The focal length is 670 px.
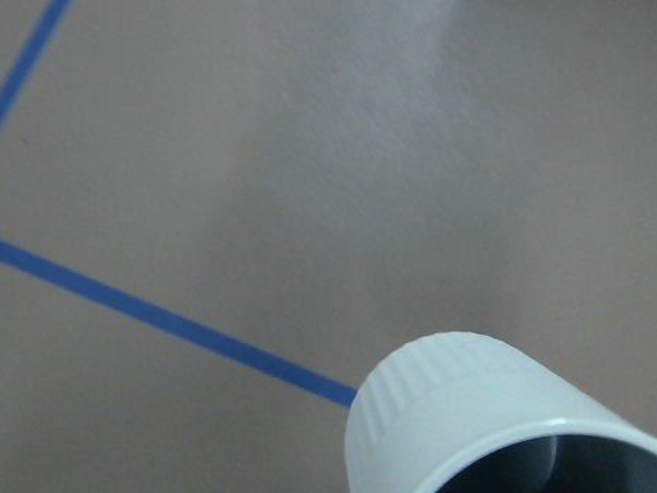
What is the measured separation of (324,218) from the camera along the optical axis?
1.153 feet

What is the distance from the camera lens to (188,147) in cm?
34.9

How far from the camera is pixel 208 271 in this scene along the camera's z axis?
340 mm

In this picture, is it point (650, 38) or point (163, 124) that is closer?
point (163, 124)

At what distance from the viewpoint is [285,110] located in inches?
14.13

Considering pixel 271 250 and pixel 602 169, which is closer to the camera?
pixel 271 250

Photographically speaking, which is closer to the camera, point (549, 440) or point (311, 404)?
point (549, 440)

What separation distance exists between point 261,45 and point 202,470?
0.734 ft

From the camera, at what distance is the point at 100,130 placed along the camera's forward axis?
346 mm

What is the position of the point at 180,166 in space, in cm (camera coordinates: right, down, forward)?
(-7.8, -4.2, 34.7)

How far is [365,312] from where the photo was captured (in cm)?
34.6

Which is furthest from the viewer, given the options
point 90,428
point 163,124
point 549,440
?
point 163,124

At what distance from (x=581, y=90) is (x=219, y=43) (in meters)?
0.207

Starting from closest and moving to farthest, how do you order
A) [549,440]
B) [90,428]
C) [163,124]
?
1. [549,440]
2. [90,428]
3. [163,124]

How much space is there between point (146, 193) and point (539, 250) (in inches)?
8.31

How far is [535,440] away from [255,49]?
0.245 m

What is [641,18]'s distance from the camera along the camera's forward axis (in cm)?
39.3

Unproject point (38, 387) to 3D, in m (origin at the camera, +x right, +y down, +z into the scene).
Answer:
(-0.140, 0.068, 0.323)

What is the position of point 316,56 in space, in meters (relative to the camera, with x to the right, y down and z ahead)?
(-0.007, -0.106, 0.366)

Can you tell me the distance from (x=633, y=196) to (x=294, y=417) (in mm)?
221

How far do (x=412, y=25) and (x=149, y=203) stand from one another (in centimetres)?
17.9

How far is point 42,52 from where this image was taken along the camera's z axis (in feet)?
1.144

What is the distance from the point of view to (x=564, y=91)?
0.380m
